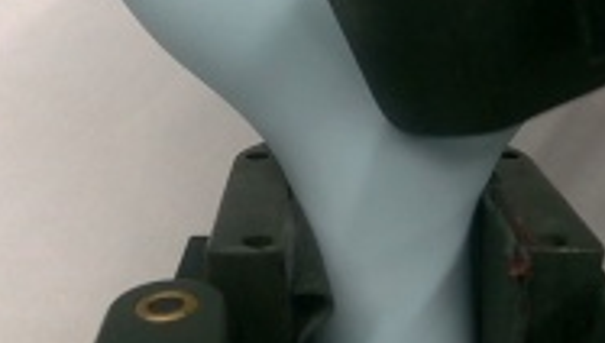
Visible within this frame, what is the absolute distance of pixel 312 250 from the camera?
92mm

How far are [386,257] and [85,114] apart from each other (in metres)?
0.13

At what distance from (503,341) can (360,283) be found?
20mm

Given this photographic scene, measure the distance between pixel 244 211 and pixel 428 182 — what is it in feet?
0.08

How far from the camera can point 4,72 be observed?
201mm

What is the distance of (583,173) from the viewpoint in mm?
178

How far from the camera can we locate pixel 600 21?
0.06 meters

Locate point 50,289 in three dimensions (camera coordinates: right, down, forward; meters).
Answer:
(-0.060, 0.029, 0.170)

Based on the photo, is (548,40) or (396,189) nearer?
(548,40)

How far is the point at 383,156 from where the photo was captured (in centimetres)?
8.2

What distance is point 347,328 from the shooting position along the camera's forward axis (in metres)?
0.09

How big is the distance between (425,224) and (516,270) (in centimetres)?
1.4

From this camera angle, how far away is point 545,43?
0.06m

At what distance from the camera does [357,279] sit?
9.1cm

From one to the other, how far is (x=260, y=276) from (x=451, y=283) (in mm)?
28

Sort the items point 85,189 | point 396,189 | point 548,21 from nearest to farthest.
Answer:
point 548,21 → point 396,189 → point 85,189

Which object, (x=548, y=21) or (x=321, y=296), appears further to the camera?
(x=321, y=296)

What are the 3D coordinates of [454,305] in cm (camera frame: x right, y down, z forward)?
(2.0, 1.8, 9.2)

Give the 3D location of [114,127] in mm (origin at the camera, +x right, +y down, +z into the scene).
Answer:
(-49, -11, 191)

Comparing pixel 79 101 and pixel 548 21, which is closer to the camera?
pixel 548 21

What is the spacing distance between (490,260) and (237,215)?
1.29 inches

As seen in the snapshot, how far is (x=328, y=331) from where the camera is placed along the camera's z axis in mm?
92

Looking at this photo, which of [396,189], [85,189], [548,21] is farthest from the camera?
[85,189]
